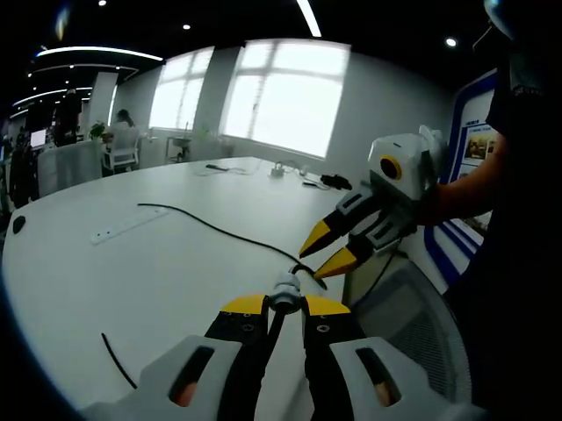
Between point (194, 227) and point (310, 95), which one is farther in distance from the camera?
point (310, 95)

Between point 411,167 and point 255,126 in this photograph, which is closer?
point 411,167

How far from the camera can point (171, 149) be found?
9.398 ft

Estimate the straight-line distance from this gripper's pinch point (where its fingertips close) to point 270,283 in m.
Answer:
0.289

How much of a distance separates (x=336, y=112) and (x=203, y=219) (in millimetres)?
2181

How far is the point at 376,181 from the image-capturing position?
20.5cm

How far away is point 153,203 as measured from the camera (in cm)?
56.1

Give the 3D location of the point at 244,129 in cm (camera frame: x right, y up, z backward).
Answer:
(-62.3, 130.4, -264.6)

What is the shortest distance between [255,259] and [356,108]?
227.3cm

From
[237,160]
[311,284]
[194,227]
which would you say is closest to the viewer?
[311,284]

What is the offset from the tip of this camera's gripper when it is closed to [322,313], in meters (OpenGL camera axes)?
(0.016, 0.006, 0.030)

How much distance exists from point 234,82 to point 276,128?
3.948ft

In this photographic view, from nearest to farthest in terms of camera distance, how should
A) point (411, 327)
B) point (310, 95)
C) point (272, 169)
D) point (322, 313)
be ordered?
point (322, 313)
point (411, 327)
point (272, 169)
point (310, 95)

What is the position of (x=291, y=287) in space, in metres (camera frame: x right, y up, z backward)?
(0.004, -0.049, -0.116)

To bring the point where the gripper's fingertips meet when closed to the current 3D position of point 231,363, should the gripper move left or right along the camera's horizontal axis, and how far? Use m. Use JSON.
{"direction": "left", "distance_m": 0.022}

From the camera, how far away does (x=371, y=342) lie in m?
0.056

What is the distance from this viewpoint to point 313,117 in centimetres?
221.5

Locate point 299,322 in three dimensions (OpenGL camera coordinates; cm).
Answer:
(2.8, -20.2, -30.2)

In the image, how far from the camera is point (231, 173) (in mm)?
1208

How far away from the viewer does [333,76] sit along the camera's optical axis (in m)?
1.937

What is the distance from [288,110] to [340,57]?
1122 millimetres

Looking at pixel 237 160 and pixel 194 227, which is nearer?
pixel 194 227

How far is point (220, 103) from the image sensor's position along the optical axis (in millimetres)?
2598

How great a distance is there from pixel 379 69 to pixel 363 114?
0.755 m

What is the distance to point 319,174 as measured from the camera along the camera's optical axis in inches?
93.49

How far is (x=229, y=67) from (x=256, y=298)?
11.503 ft

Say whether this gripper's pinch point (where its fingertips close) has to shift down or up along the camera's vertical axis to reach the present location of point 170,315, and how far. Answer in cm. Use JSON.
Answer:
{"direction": "down", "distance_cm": 11.5}
